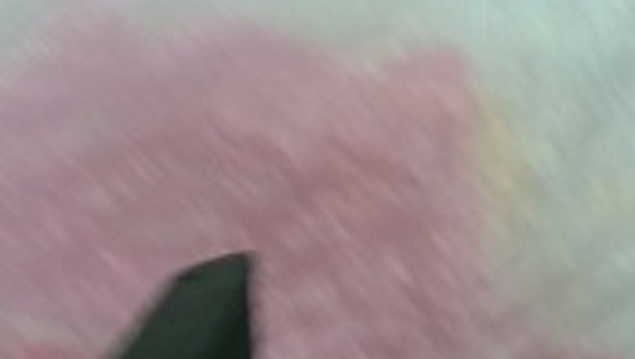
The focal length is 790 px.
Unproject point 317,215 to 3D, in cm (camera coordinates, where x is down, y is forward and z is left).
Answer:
(0.8, 16.2, 0.0)

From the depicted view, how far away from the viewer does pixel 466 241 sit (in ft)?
0.515

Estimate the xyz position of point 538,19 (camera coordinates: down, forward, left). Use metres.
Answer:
(-0.036, 0.177, -0.050)

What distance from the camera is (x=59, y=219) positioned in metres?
0.162

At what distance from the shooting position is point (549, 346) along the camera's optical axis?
0.146 meters

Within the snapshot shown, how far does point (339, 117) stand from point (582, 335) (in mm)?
67

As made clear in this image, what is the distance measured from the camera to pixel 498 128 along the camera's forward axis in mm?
167

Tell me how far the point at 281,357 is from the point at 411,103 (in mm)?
62

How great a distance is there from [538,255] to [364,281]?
3.5cm

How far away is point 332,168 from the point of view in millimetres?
166

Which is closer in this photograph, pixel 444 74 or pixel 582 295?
pixel 582 295

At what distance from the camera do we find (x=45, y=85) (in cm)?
17.6

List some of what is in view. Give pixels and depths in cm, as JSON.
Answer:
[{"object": "cloth", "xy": [168, 106], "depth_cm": 17.1}]

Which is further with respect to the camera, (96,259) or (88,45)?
(88,45)

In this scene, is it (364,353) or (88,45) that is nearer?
(364,353)

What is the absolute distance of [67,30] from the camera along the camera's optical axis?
7.21 inches

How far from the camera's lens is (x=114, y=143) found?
0.552 ft
